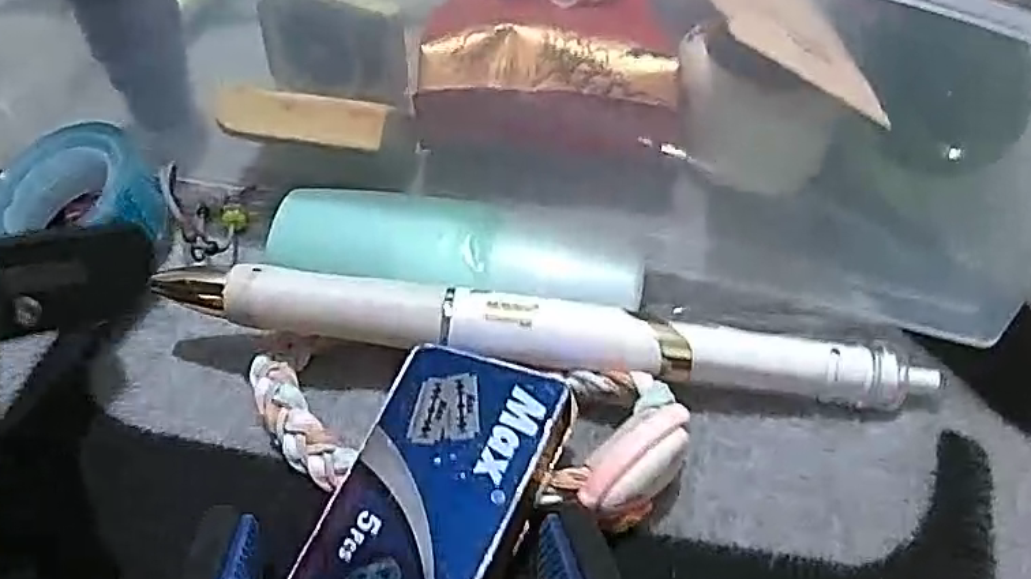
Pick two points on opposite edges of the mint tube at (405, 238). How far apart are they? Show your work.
Physical size ≈ 7.0 cm
Opposite edges: (271, 222), (642, 267)
Size in the image = √((642 - 271)² + (267 - 222)²) = 374 px
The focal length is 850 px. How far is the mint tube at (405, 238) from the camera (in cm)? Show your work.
Depth = focal length · physical size / size in the image = 850 · 7.0 / 374 = 15.9 cm
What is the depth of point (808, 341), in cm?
13.2
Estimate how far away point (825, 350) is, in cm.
13.1
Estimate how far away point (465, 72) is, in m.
0.14
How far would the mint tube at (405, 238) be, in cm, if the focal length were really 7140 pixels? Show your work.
Depth = focal length · physical size / size in the image = 7140 · 7.0 / 374 = 133.6 cm
